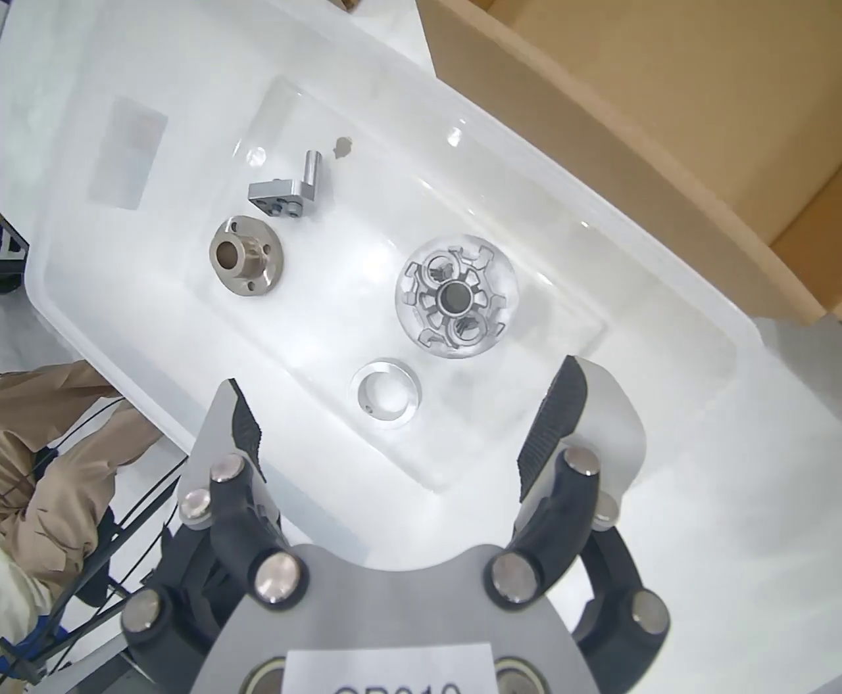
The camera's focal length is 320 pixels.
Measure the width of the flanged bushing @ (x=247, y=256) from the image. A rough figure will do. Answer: About 0.05 m
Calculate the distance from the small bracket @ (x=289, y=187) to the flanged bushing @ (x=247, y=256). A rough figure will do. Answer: About 0.06 m
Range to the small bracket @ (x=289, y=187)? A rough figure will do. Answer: About 0.19 m
